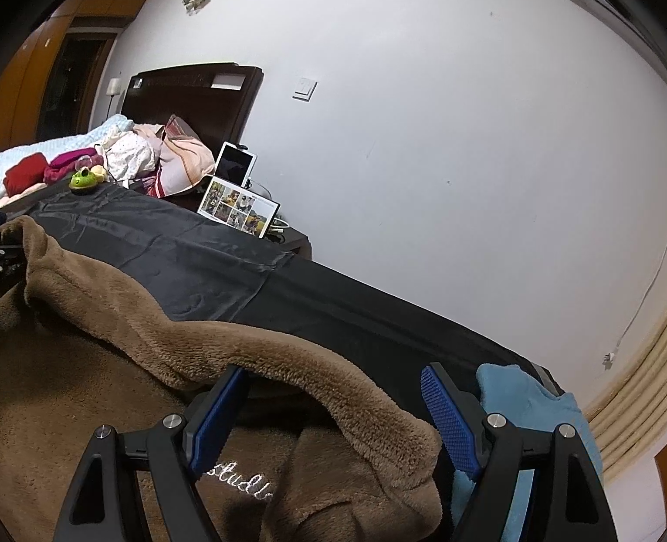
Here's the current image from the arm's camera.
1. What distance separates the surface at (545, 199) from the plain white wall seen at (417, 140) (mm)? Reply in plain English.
About 461 millimeters.
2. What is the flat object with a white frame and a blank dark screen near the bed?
It looks like a tablet.
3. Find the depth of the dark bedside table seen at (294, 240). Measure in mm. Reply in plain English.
Close to 949 millimeters.
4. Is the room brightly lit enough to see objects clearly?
Yes, clearly lit
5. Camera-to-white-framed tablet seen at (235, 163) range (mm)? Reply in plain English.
The white-framed tablet seen at (235, 163) sits about 885 millimeters away.
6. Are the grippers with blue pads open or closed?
Both open
